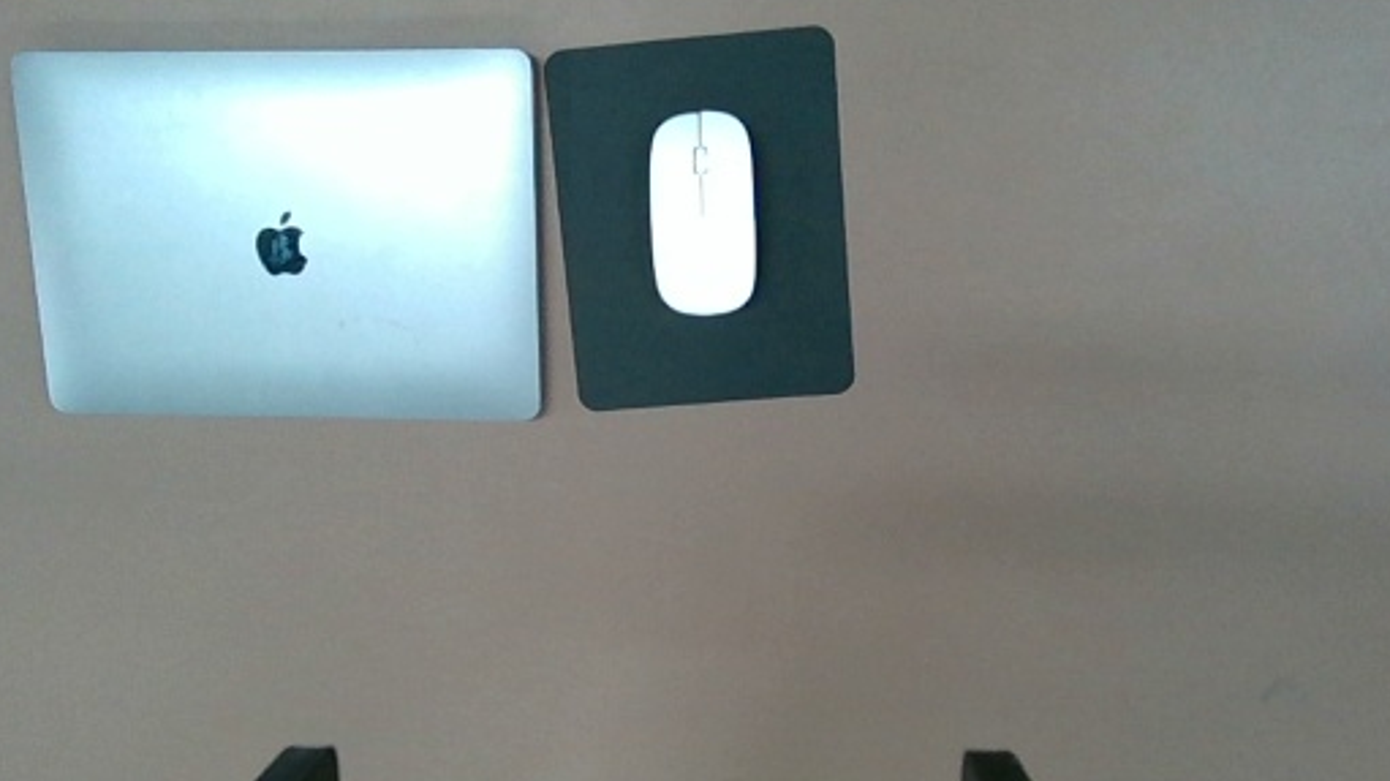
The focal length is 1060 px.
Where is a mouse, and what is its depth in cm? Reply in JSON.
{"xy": [703, 170], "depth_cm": 58.8}
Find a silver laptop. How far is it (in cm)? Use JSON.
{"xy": [281, 232], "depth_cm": 61.6}
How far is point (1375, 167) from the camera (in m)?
0.59
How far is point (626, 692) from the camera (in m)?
0.67
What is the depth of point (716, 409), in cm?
63.2
